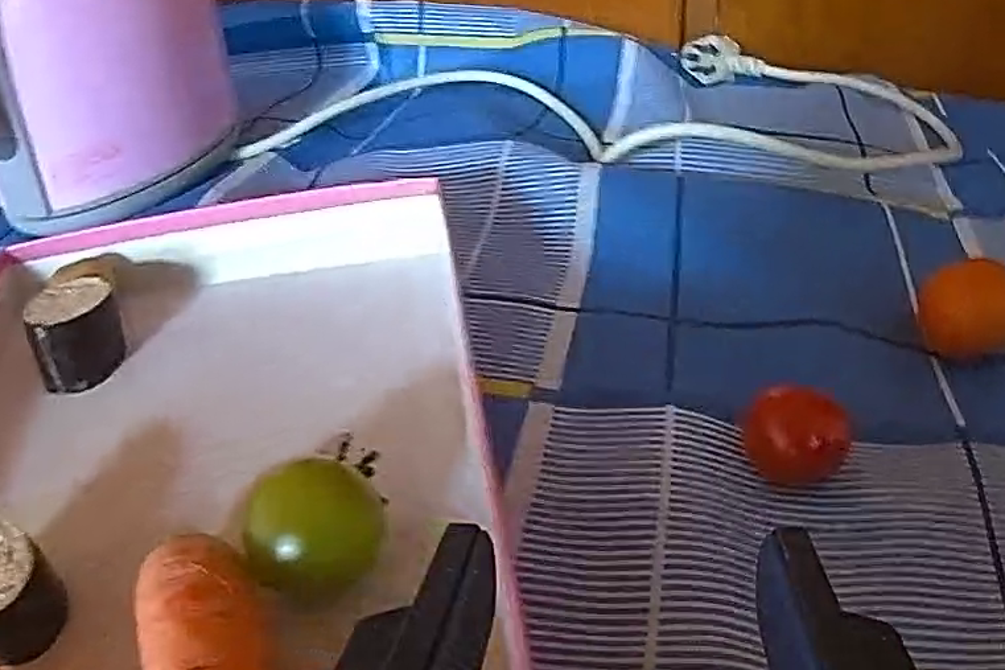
For moving the pink-rimmed tray at <287, 321> to the red tomato at <794, 428>, state the direction in the image: up or down.
down
The direction from the pink-rimmed tray at <287, 321> to the pink kettle in the image: down or up?
up
What camera-frame translation would place the green tomato at <316, 518> exactly where the pink kettle at <89, 46> is (left/right, up/down, forward/back)?
0.170 meters to the left, 0.165 meters up and 0.125 meters forward
If the robot picked up the orange at <970, 309>, would it need to carry it left or right to reach the red tomato at <794, 428>?
left
